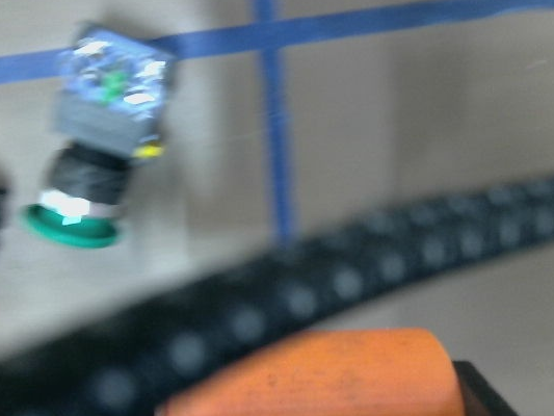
How much distance separates the camera from point (232, 249)? No need to be exact.
Answer:
It's 0.23 m away.
Report the depth value at point (27, 160). No need to be exact.
Answer:
0.21 m or so.
Please report the distance between the lens and point (124, 377). No need to be exact.
Answer:
Roughly 0.12 m.
Find the depth of point (236, 105). No need to be exact.
Answer:
It's 0.21 m away.
